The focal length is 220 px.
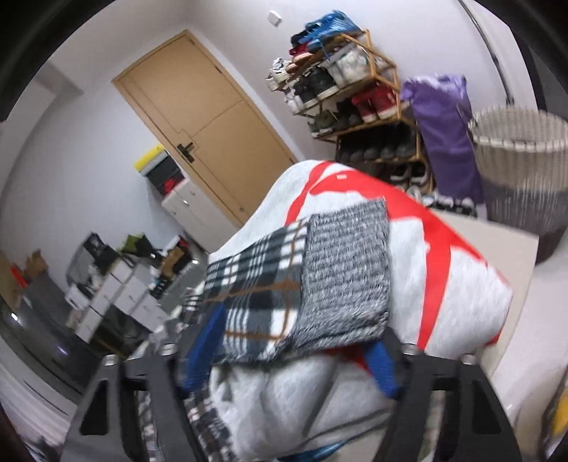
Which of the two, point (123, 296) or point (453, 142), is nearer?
point (453, 142)

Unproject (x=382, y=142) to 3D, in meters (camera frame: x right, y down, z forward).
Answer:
(0.431, -0.479, 0.894)

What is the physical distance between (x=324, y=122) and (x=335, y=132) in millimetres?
92

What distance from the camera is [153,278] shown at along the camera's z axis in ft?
4.197

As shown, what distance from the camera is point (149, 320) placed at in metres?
1.410

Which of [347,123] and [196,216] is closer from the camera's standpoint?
[347,123]

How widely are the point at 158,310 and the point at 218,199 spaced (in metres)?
1.067

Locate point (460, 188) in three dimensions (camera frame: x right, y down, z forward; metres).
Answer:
(0.651, -0.214, 0.642)

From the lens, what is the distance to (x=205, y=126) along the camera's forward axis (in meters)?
1.571

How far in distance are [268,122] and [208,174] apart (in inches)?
28.44

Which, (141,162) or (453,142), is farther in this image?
(141,162)

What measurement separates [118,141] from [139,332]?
64.66 inches

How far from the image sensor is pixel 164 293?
1242 mm

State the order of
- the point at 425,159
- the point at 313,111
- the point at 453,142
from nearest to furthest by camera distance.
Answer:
the point at 453,142 < the point at 425,159 < the point at 313,111

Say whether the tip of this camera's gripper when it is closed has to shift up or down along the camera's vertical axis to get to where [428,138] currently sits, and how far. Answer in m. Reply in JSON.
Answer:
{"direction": "up", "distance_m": 0.426}

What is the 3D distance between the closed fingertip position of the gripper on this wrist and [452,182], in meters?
0.863

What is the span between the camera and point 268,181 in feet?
6.546

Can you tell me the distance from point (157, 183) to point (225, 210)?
0.694 meters

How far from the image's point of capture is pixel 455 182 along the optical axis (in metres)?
0.642

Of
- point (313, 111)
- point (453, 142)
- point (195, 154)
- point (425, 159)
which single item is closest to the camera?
point (453, 142)

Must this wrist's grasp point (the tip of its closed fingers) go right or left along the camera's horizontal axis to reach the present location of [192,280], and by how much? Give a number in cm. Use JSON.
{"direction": "left", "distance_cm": 63.8}

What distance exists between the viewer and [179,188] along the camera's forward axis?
129.4 cm

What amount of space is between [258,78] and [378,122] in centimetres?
124.1

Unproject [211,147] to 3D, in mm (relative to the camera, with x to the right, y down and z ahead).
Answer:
(-688, -824, 1656)

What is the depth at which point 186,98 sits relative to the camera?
55.41 inches

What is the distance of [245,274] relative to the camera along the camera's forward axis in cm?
20.0

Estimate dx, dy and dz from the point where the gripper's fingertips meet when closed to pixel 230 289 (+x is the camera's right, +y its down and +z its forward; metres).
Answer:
(-0.062, 0.008, 0.078)
